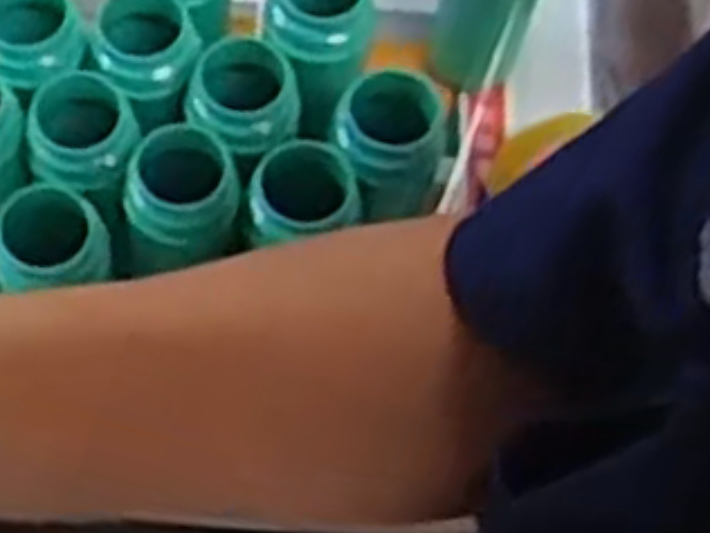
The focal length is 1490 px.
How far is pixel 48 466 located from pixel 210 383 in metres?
0.041

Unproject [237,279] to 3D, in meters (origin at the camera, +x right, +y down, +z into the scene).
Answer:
(-0.028, 0.003, 0.359)

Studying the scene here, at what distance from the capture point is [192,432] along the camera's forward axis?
1.116 feet

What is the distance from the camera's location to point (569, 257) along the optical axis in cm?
35.5

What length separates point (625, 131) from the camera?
0.359 m

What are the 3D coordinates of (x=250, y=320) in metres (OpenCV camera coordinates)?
(-0.024, 0.013, 0.347)

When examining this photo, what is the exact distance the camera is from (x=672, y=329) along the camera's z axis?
0.329 meters

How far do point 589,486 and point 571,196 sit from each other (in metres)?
0.073

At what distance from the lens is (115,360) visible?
322mm

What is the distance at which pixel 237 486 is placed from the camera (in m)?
0.354

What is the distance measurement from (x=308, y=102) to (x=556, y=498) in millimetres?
338

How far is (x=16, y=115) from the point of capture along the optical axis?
0.601 meters

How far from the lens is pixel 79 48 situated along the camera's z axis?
59.8 cm

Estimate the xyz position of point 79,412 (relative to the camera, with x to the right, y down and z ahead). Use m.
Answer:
(-0.060, 0.032, 0.323)

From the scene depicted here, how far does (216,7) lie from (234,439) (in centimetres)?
32.9

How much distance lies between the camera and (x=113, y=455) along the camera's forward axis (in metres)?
0.334

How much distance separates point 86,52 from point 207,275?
26.8 centimetres
